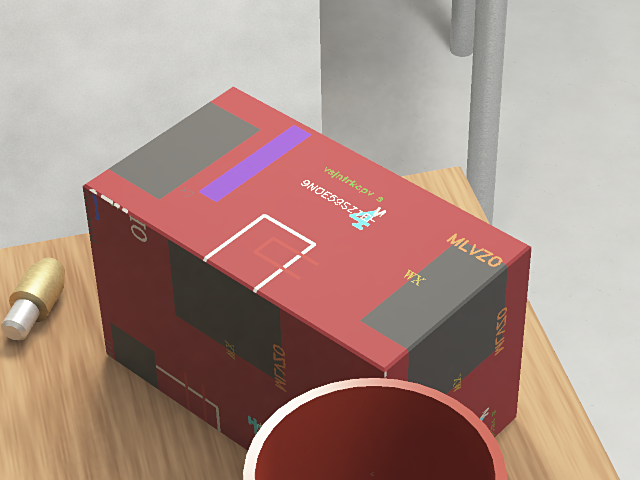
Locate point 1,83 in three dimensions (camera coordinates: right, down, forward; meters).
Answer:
(-0.175, -0.086, 0.929)

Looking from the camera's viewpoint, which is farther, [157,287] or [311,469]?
[157,287]

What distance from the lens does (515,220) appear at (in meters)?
1.756

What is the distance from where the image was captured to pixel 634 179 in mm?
1802

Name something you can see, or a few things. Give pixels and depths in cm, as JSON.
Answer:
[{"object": "plug", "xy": [33, 297], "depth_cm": 60.9}]

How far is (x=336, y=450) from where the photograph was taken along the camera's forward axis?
48.6 centimetres

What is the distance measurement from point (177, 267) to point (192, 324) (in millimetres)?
23

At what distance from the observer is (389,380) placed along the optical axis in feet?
1.549

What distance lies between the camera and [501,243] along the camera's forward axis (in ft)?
1.726

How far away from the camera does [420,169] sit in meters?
1.820

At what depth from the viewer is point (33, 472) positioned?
1.852 feet

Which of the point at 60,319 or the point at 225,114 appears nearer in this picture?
the point at 225,114

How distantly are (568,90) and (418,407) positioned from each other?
1.486 metres

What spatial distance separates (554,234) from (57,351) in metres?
1.182

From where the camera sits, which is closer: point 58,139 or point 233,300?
point 233,300

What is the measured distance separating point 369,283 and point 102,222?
9.8cm

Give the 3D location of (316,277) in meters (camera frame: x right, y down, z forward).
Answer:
(-0.001, 0.011, 0.516)

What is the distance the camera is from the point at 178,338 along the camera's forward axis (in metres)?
0.561
